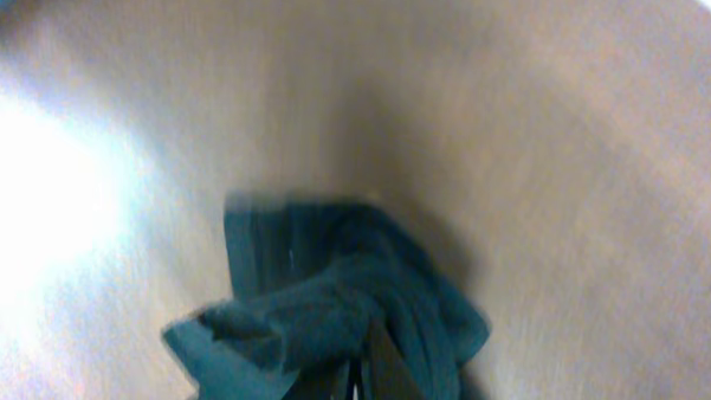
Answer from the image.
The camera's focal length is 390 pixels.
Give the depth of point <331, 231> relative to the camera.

~29.4 cm

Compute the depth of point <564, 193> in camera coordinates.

~29.6 cm

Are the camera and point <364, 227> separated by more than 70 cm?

no

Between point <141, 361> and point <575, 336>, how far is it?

~32.2 cm

